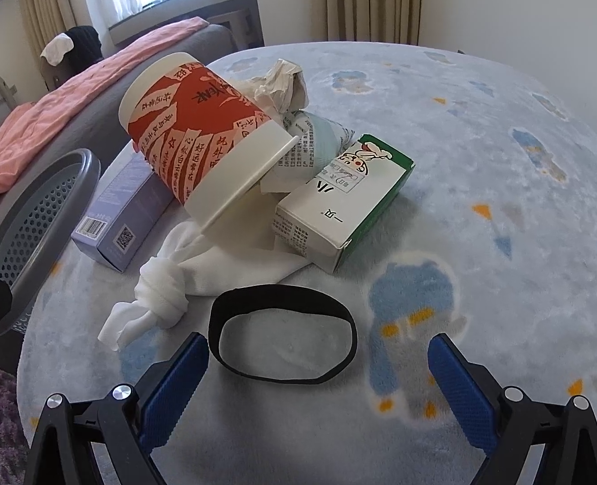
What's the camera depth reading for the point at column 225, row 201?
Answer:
Around 4.4 in.
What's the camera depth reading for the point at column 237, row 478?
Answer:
Around 3.3 in.
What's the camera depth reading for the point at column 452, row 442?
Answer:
Around 3.2 in.
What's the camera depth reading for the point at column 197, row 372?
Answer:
Around 3.9 in.
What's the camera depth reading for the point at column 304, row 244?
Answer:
Around 5.1 in.
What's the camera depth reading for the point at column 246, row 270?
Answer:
Around 5.8 in.
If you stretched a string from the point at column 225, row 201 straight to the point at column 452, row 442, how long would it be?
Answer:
Around 5.7 in.
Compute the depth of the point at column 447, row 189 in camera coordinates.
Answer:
Around 6.6 in.
